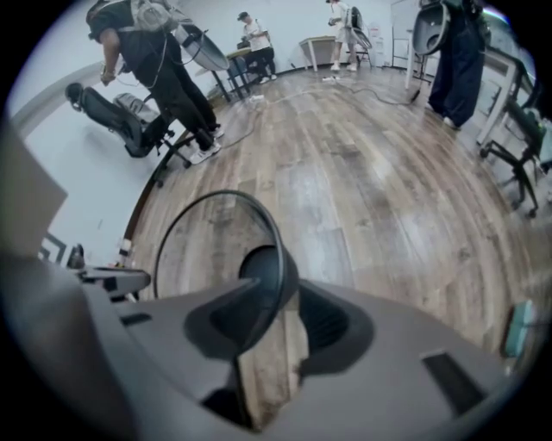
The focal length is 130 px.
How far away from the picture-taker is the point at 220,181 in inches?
26.65

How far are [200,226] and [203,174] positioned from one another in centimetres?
41.4

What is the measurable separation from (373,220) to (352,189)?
0.442ft

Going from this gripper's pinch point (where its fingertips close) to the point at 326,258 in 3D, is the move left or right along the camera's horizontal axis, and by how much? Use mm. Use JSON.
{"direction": "right", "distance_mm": 146}

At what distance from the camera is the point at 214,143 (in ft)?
2.745

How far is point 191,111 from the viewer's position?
23.00 inches

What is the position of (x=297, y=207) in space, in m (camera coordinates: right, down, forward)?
(0.065, -0.033, 0.461)

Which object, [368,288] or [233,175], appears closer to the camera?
[368,288]

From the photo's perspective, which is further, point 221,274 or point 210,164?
point 210,164

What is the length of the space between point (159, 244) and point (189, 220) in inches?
10.95

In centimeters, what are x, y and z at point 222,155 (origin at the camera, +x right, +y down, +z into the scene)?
(-39.4, -42.9, 81.9)

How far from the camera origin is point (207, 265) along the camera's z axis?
0.456 metres

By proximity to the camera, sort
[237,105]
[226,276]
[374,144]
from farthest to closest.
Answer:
[237,105], [374,144], [226,276]

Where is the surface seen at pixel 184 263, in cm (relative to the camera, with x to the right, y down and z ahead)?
(-43.2, 21.8, 49.2)

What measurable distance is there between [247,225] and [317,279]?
1.018 feet

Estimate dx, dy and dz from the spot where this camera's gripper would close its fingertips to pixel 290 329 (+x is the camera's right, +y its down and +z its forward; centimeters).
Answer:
(3.8, 26.1, 18.3)

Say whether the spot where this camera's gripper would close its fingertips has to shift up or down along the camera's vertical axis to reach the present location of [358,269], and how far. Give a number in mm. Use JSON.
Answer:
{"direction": "down", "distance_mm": 95}

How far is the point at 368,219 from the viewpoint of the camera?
1.201 feet

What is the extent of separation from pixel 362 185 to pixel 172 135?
62.52 inches

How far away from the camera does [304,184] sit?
1.634ft

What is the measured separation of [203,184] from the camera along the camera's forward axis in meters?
0.717

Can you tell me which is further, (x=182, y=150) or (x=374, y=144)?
(x=182, y=150)

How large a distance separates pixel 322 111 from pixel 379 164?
64.0 centimetres

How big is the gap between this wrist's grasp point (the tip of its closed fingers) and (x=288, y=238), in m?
0.314

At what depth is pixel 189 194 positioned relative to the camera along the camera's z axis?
0.725 m

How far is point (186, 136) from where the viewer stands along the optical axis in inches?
61.90

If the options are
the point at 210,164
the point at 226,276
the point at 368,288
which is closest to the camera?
the point at 368,288
